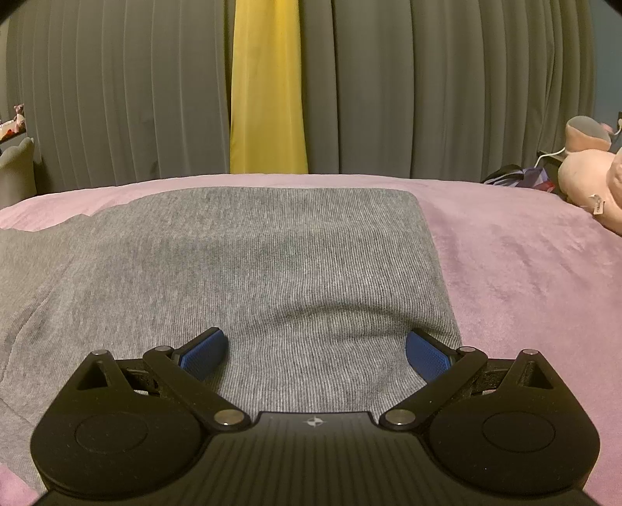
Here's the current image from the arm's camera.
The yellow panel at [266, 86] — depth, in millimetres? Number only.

925

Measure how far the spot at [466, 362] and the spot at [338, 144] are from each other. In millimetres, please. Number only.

1121

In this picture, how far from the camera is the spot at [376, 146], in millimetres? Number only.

1083

